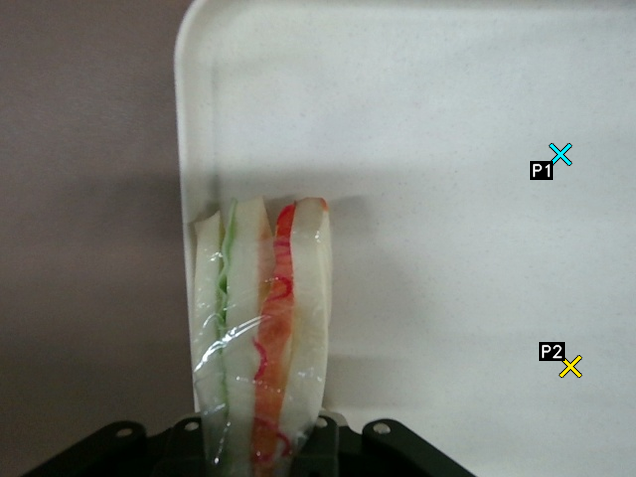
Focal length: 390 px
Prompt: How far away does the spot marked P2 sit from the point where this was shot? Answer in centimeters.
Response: Approx. 17.4 centimeters

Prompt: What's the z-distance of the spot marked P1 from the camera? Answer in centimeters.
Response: Approx. 15.1 centimeters

